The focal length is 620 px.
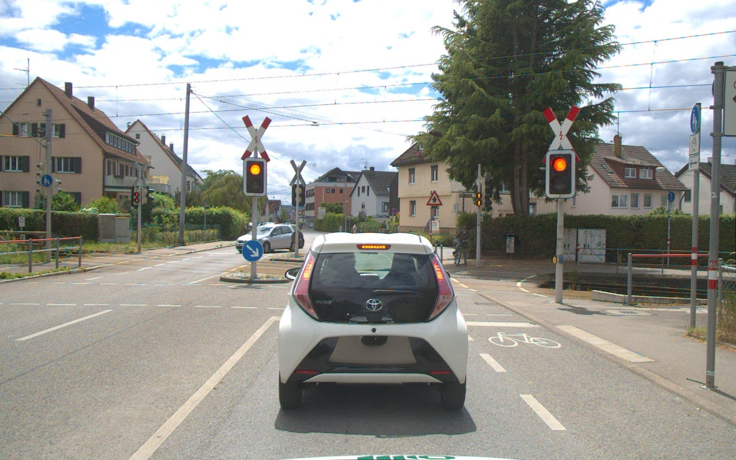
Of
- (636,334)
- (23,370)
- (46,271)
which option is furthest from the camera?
(46,271)

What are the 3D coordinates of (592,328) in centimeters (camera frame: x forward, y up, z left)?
(987, -155, -348)

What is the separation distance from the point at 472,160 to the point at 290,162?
866 cm

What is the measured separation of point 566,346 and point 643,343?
108 cm

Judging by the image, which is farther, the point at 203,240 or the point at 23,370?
the point at 203,240

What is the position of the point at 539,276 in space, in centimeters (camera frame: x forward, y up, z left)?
(2256, -174, -602)

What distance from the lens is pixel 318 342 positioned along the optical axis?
4.99 metres

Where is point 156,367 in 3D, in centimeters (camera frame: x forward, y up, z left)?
(673, -147, 236)

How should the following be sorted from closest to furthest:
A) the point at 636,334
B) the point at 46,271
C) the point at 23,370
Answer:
the point at 23,370 < the point at 636,334 < the point at 46,271

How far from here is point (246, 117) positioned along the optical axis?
17.2 meters

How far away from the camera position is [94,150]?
53383 mm

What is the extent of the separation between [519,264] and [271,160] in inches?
507

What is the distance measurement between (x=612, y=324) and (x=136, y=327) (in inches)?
300

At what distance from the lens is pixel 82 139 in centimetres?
5331

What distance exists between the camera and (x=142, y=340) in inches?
327

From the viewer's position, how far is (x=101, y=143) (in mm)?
54720

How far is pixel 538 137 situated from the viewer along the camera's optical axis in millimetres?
25329

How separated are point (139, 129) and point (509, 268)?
218ft

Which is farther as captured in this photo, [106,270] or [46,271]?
[106,270]

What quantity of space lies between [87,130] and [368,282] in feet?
177

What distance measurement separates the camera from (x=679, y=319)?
10878 millimetres

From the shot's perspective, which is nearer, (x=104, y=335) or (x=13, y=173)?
(x=104, y=335)

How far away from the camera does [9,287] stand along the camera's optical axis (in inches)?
590
